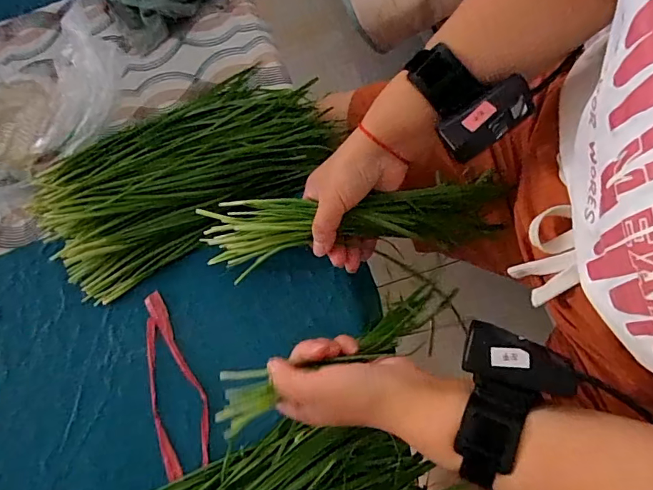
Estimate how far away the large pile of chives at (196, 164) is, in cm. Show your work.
Opposite edges: (46, 237), (315, 79)
Physical span ≈ 35.2 cm
Span in pixels = √((315 − 46)² + (237 − 79)²) = 312 px
Focal length ≈ 450 px
Depth = focal length × physical span ÷ span in pixels = 450 × 35.2 ÷ 312 = 50.8 cm
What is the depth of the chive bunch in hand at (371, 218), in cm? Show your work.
Opposite edges: (200, 240), (505, 195)
Physical span ≈ 29.6 cm
Span in pixels = √((505 − 200)² + (240 − 195)²) = 308 px
Depth = focal length × physical span ÷ span in pixels = 450 × 29.6 ÷ 308 = 43.2 cm
